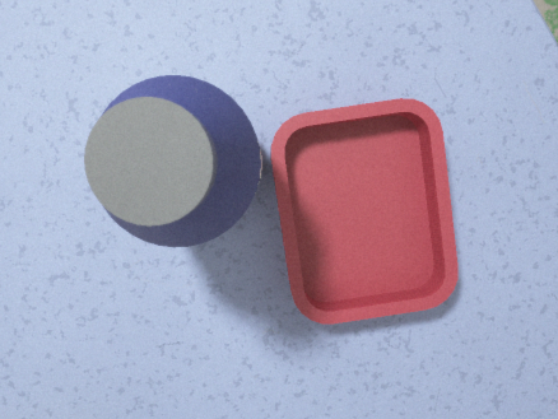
Q1. From the camera, how far is the tray at (364, 210)? Give it in inches. Just the number.
A1. 10

Q2. Camera-to-bottle at (173, 161) range? Give it in inches. Just the number.
A2. 5

Q3. How far does the camera sit from the point at (266, 234)? Give it in inches. Just the number.
A3. 10

Q4. Range to the point at (235, 303)? Give it in inches. Just the number.
A4. 10

